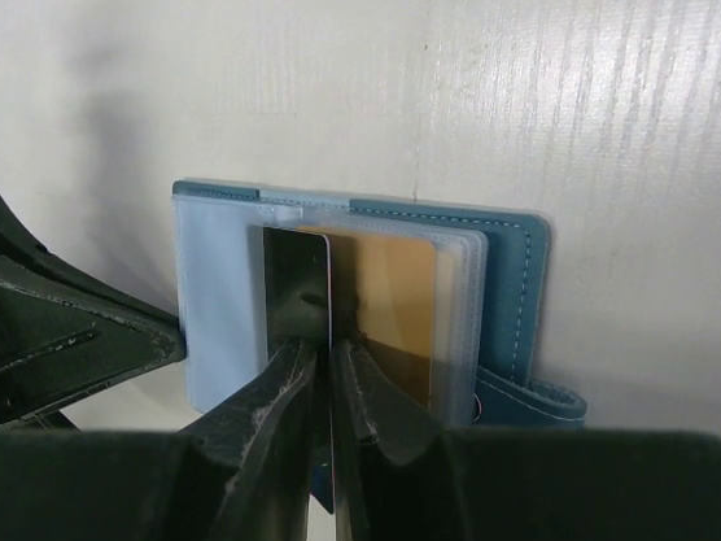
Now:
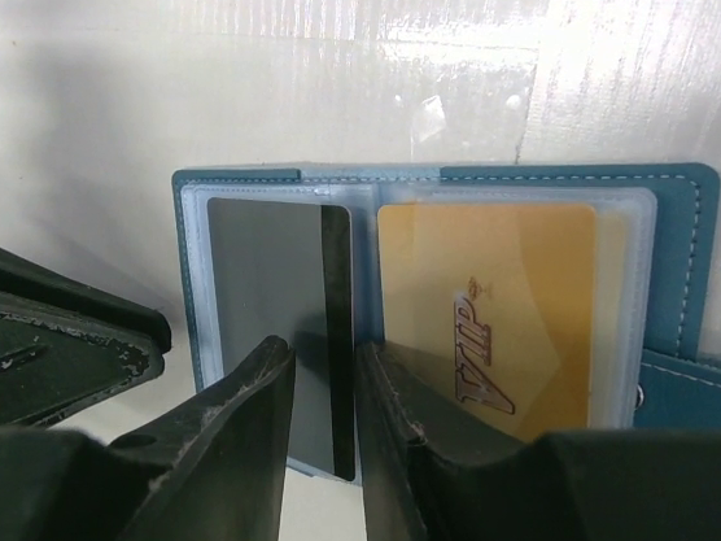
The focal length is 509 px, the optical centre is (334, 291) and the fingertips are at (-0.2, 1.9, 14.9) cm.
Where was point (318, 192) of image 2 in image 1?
[267, 210]
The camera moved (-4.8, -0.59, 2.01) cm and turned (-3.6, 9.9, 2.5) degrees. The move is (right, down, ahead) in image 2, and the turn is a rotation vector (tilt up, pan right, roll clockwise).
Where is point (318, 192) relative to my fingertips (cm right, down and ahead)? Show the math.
In image 1: (267, 210)
Lens distortion: small
Without the rotation = (267, 210) rotated by (3.6, -9.9, -2.5) degrees = (169, 178)
Parallax in x = 169 - 318 = -149 px
Pixels from centre = 169 - 334 = -165 px
Depth = (focal length × move right - pixels from centre × move ahead) / parallax = (509 × (-4.8) - (-165) × 2.01) / (-149) = (-2443.2 - (-331.65)) / (-149) = -2111.55 / (-149) = 14.2 cm
Right of the camera = (x - centre x) × depth / focal length = (318 - 334) × 14.2 / 509 = -0.4 cm
Down from the camera = (y - centre y) × depth / focal length = (192 - 291) × 14.2 / 509 = -2.8 cm
Offset = (right, down, depth) - fingertips = (-0.4, -2.8, 14.2) - (-0.2, 1.9, 14.9) = (-0.2, -4.7, -0.7) cm
Would closing now pinch that exact spot? no
